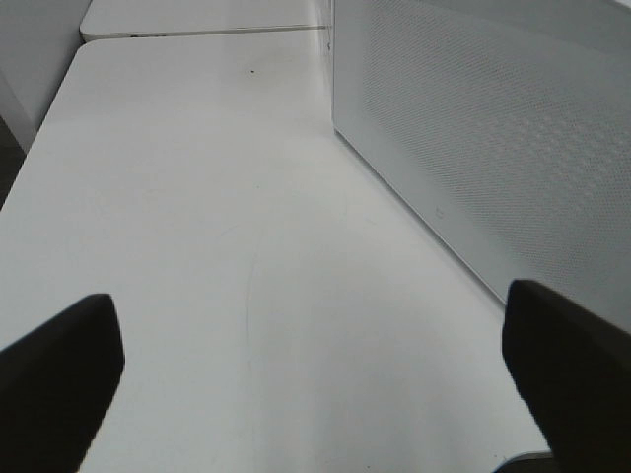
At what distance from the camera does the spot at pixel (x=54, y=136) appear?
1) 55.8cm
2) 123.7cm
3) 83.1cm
1

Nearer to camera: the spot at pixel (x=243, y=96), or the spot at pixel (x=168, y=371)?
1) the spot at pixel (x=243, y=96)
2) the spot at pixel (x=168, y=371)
2

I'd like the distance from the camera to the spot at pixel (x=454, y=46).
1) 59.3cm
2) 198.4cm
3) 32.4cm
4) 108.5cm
3

